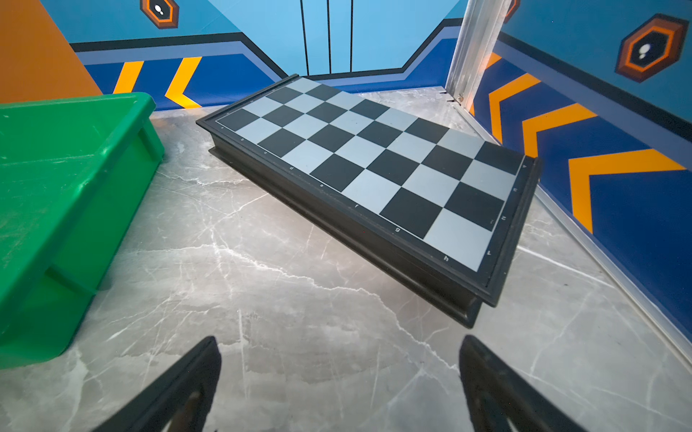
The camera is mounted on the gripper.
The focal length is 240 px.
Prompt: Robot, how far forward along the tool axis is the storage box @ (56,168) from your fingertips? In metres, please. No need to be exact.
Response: 0.20 m

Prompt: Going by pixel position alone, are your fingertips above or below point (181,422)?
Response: Above

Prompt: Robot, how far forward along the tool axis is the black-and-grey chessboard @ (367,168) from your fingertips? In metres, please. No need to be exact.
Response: 0.15 m

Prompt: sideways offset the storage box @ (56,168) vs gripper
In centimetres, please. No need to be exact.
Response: Left 32 cm

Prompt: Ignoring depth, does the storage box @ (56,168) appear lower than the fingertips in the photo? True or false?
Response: False

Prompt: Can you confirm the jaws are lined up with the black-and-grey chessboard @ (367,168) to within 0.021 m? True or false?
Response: False

